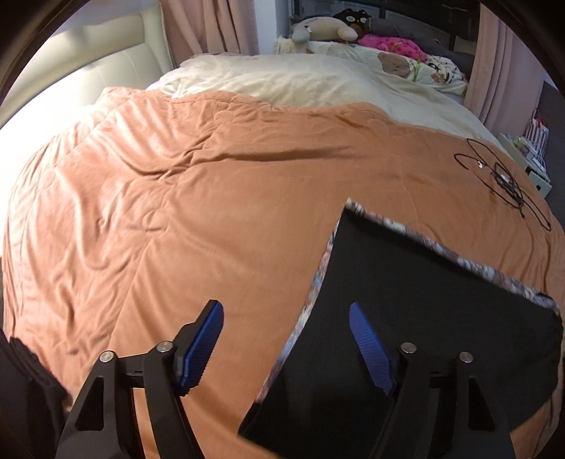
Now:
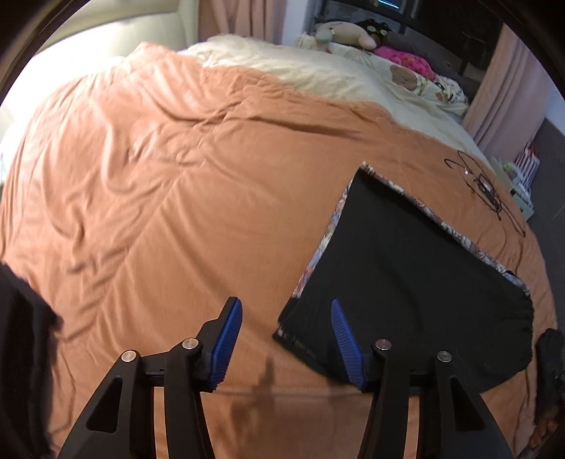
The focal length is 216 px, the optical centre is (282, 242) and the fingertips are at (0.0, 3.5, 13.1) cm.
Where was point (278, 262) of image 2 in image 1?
[249, 349]
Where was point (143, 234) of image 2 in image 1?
[120, 318]
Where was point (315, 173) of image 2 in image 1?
[292, 221]
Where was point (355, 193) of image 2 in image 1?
[343, 240]
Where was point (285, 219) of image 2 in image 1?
[256, 292]
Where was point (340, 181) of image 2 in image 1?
[324, 224]
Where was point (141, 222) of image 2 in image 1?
[117, 305]
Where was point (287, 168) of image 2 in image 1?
[258, 220]
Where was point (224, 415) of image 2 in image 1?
out of view
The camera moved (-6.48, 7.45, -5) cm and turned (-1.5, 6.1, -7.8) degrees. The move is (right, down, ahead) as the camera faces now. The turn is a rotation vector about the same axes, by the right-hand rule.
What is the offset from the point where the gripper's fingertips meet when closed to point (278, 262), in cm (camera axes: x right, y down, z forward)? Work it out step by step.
Match in image 1: (249, 349)
Lens distortion: too large to triangulate
Estimated depth: about 24.6 cm
Right of the camera = (x - centre x) * depth / focal length = (278 - 282) * 24.6 / 216 = -0.5 cm
Down from the camera = (y - centre y) * depth / focal length = (262 - 242) * 24.6 / 216 = 2.3 cm
Offset = (right, down, depth) - fingertips = (-0.5, 2.3, 24.6) - (0.0, 3.5, 13.1) = (-0.5, -1.2, 11.5) cm
Between the fingers? no
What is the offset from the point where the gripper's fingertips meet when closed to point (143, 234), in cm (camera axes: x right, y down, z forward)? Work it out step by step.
Match in image 1: (120, 318)
Lens distortion: too large to triangulate
Estimated depth: about 23.9 cm
Right of the camera: about -18.2 cm
Down from the camera: about -1.0 cm
Offset = (right, down, depth) - fingertips = (-18.2, -1.0, 23.9) - (0.0, 3.5, 13.1) = (-18.2, -4.5, 10.8) cm
Between the fingers? no
